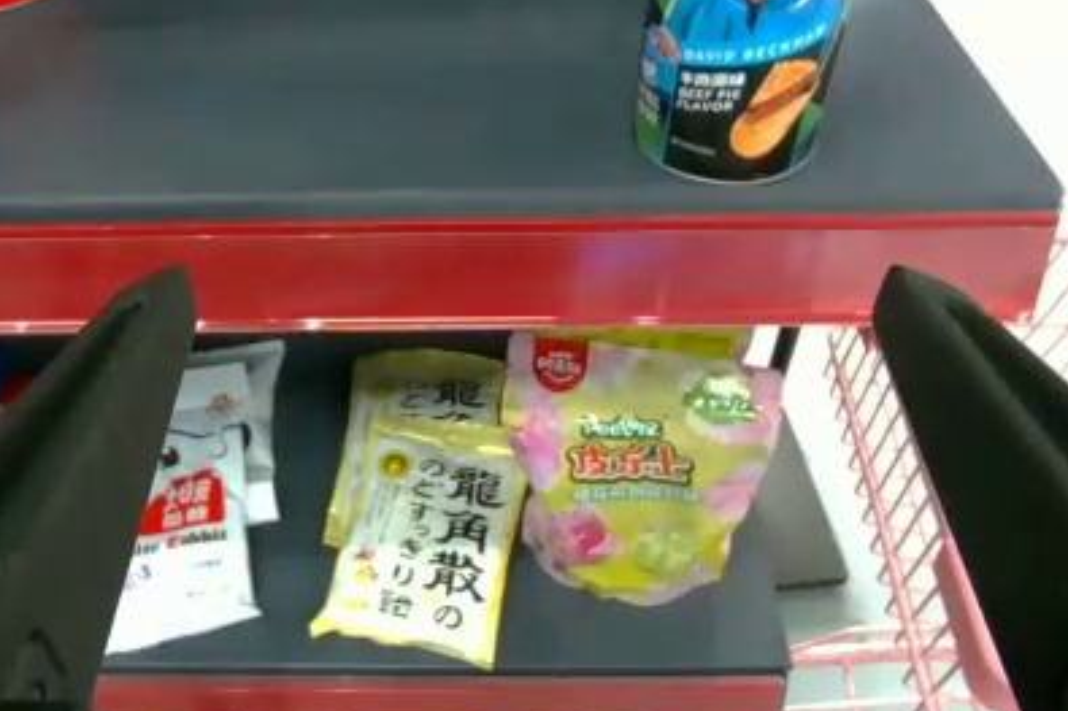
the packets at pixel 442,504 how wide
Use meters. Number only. 0.122
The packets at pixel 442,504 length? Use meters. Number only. 0.180
